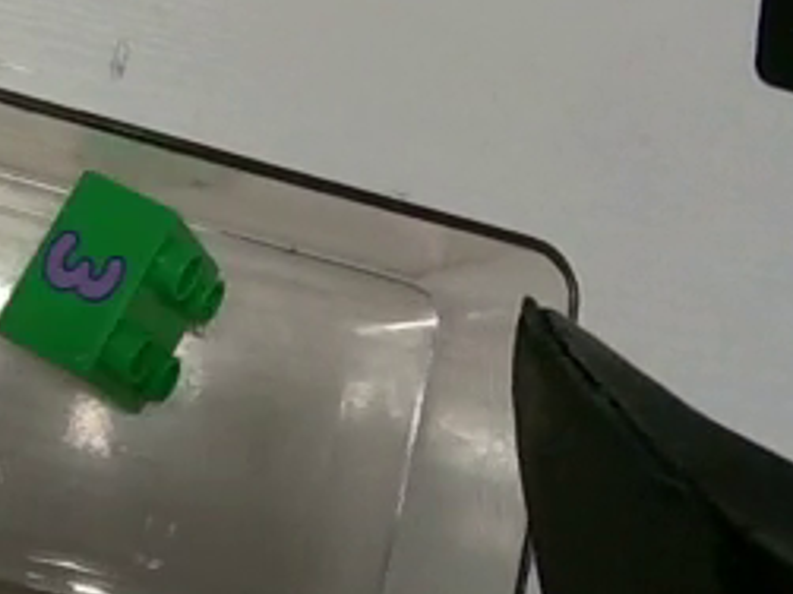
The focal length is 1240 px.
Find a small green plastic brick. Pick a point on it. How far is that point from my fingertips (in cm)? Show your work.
Where the fingertips would meet: at (239, 336), depth ≈ 14.9 cm
Small green plastic brick: at (118, 282), depth ≈ 21.8 cm
Forward = object depth − fingertip depth = 21.8 − 14.9 = 6.9 cm
Right of the fingertips ≈ -2.4 cm
Down from the fingertips ≈ -0.2 cm
Straight-line distance = √(forward² + right² + down²) = √(6.9² + (-2.4)² + (-0.2)²) = 7.3 cm
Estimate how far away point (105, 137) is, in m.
0.191
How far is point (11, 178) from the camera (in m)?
0.237
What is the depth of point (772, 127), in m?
0.281
